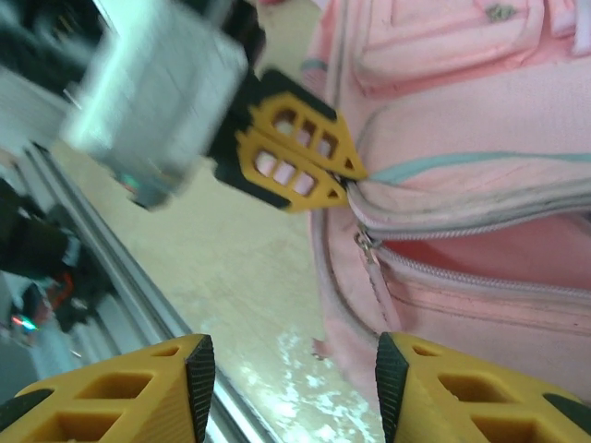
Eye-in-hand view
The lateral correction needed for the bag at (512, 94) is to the right.
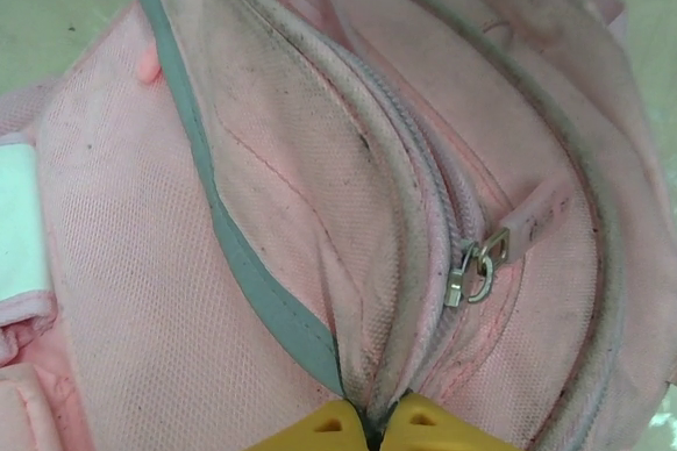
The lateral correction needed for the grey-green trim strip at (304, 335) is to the left.
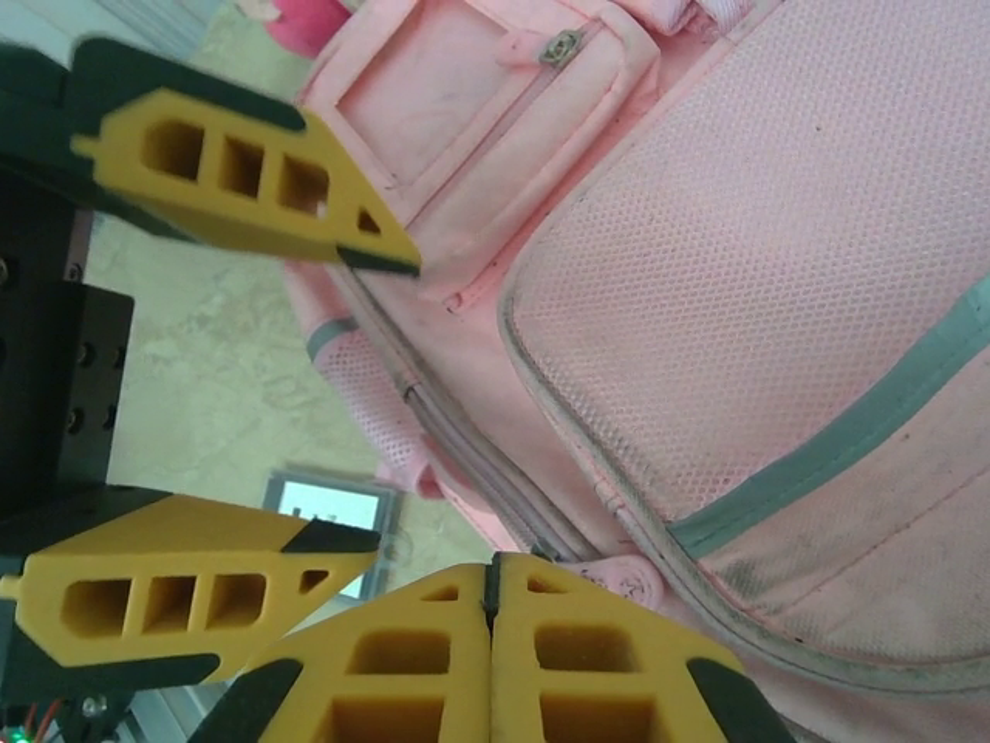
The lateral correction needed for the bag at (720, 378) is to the right.
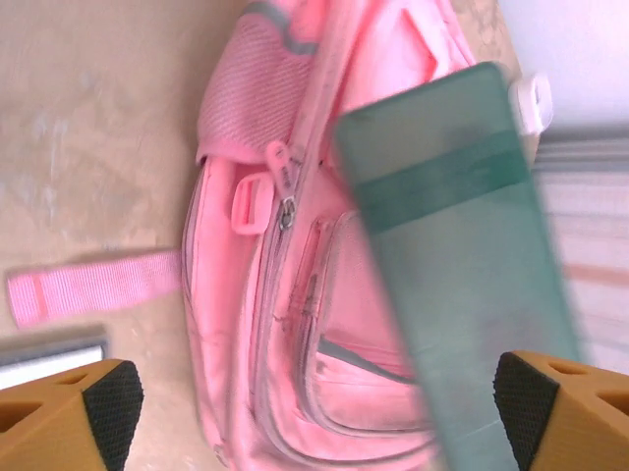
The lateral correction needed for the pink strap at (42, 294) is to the left.
